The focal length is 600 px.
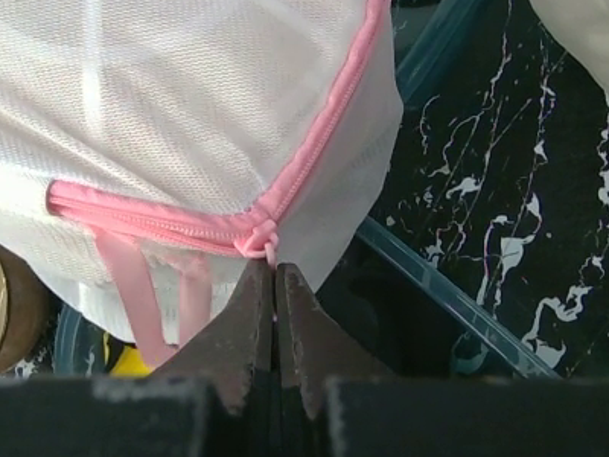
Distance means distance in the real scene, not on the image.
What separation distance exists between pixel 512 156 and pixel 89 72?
0.930 feet

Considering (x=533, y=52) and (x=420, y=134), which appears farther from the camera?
(x=420, y=134)

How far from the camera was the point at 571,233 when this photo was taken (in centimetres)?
34.2

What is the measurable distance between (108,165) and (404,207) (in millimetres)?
281

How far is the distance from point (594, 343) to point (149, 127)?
0.28 m

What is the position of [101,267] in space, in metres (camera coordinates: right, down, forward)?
(-0.052, 0.010, 0.152)

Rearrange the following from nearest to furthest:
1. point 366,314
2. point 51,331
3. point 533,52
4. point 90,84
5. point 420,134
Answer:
1. point 90,84
2. point 366,314
3. point 533,52
4. point 420,134
5. point 51,331

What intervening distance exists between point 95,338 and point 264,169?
0.35 meters

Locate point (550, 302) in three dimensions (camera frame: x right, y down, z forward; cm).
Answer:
(13.9, 4.1, 34.4)

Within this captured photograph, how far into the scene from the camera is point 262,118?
147 millimetres

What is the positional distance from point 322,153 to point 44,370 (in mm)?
509

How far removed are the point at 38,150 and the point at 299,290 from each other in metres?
0.07

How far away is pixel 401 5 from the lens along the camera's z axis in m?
0.41

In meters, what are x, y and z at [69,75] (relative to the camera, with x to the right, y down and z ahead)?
(-0.058, -0.038, 0.143)

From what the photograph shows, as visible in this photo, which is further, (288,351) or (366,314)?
(366,314)

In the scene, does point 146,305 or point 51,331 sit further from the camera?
point 51,331

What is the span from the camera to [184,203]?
0.14 metres

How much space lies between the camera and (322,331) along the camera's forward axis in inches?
3.93

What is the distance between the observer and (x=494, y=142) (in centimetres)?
37.0

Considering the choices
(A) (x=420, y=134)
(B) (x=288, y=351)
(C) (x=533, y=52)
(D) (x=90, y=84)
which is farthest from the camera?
(A) (x=420, y=134)

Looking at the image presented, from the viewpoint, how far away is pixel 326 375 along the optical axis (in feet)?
0.27

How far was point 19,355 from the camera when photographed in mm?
534

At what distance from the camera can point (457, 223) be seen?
377 mm
